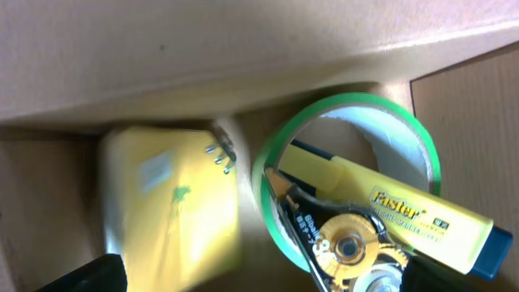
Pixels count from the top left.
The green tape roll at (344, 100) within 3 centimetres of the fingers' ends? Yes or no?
No
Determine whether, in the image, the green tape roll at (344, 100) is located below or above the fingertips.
Above
